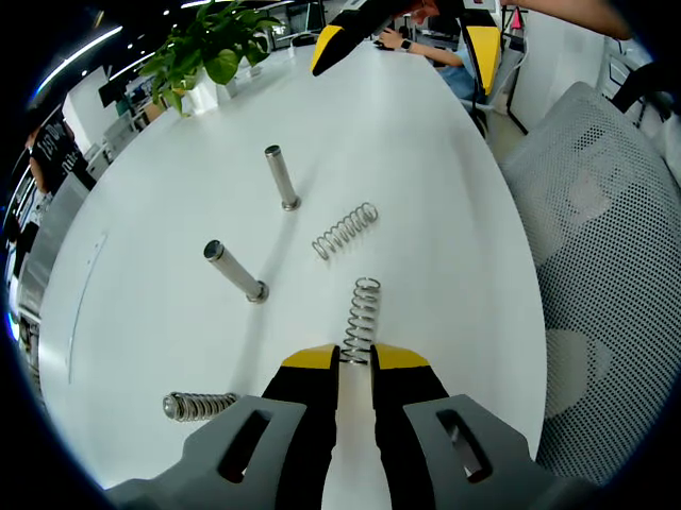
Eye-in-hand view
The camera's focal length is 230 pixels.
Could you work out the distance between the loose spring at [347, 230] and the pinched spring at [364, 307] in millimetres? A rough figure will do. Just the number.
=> 61
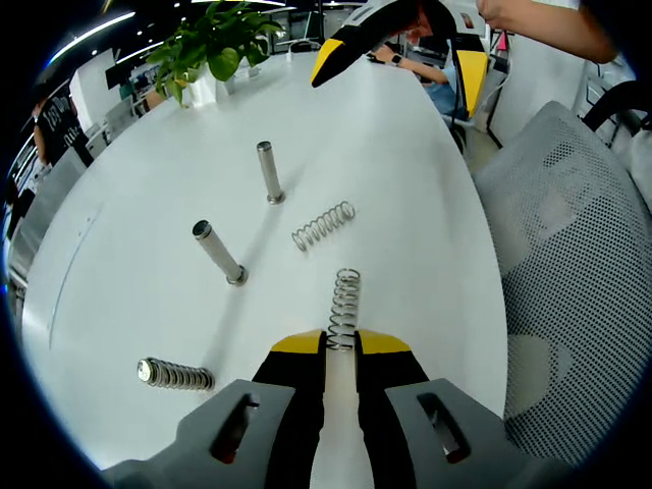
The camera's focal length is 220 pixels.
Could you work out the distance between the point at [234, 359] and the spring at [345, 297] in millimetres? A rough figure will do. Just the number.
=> 87
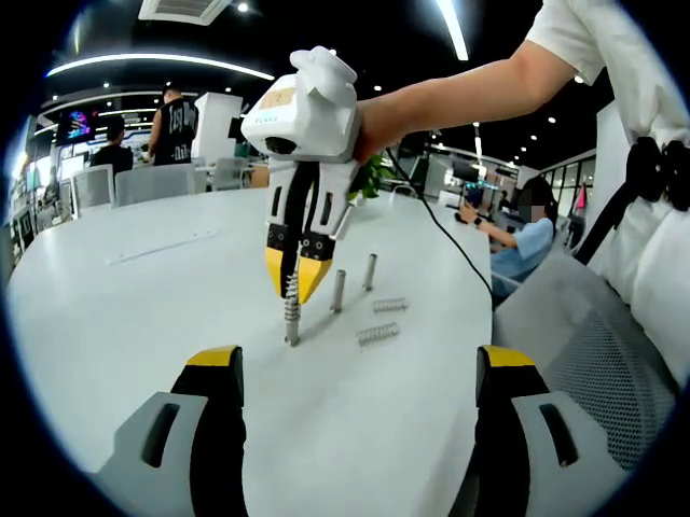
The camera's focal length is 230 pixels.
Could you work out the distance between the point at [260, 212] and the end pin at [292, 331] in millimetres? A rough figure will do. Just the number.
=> 582
